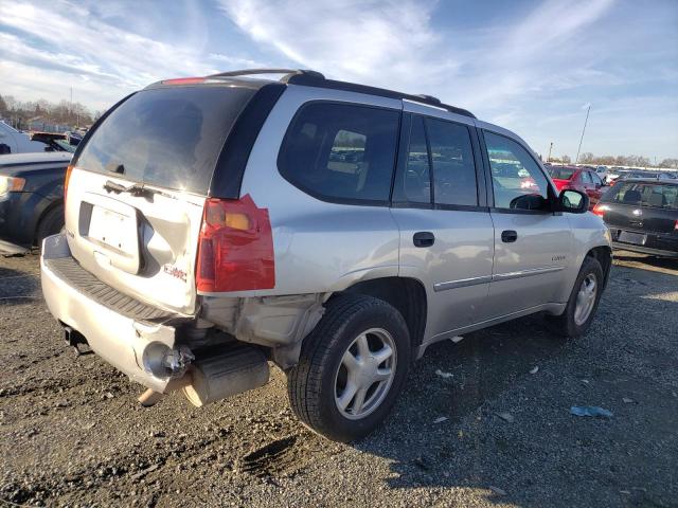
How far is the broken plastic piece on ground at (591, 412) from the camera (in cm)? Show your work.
Edge pixels: (569, 411), (612, 413)
Physical span: about 29.1 cm
Apparent span = sqrt((612 - 569)^2 + (413 - 411)^2) = 43 px
Focal length: about 520 px
Depth = focal length * physical span / apparent span = 520 * 29.1 / 43 = 351.9 cm
